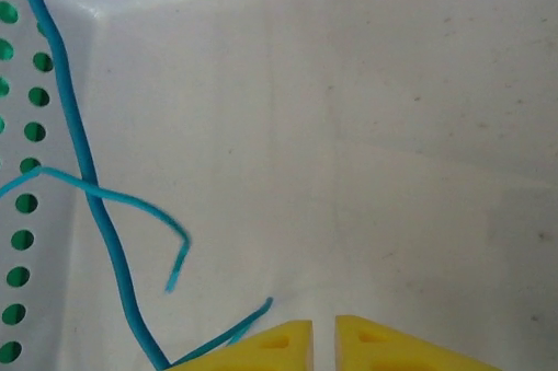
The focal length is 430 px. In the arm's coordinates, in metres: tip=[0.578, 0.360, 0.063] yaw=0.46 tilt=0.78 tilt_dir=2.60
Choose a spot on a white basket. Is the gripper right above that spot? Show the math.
White basket: pixel (407, 132)
Going straight down, the gripper lands at: (375, 320)
Offset right in the image: about 0.013 m
Offset up in the image: about 0.051 m
Image right, in the arm's axes = (cos(yaw), sin(yaw)) = (cos(0.46), sin(0.46)) = (0.896, 0.444)
Image up, in the arm's axes = (-sin(yaw), cos(yaw)) = (-0.444, 0.896)
Move = offset right * image right + offset up * image up = 0.013 * (0.896, 0.444) + 0.051 * (-0.444, 0.896) = (-0.011, 0.051) m
Target = tip + move = (0.578, 0.360) + (-0.011, 0.051) = (0.567, 0.411) m
Length of the move = sqrt((-0.011)^2 + 0.051^2) = 0.052 m
Lined up (within 0.02 m)? 0.052 >= 0.02, so no
